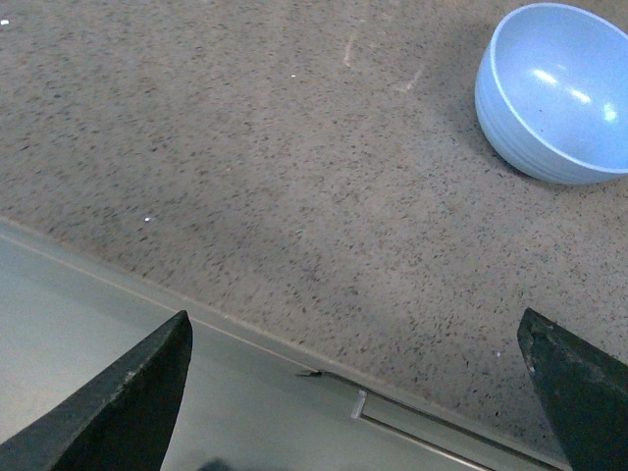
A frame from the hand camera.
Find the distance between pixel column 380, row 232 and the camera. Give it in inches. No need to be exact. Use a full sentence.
In this image, the depth of pixel column 380, row 232 is roughly 10 in.
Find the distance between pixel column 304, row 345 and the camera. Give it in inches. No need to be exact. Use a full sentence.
In this image, the depth of pixel column 304, row 345 is roughly 9 in.
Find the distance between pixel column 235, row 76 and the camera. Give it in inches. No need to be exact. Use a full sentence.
In this image, the depth of pixel column 235, row 76 is roughly 11 in.
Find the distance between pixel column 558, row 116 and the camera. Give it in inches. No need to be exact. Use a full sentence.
In this image, the depth of pixel column 558, row 116 is roughly 12 in.
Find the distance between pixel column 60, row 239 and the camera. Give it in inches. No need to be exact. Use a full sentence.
In this image, the depth of pixel column 60, row 239 is roughly 8 in.
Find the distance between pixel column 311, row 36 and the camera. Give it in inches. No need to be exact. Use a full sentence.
In this image, the depth of pixel column 311, row 36 is roughly 12 in.
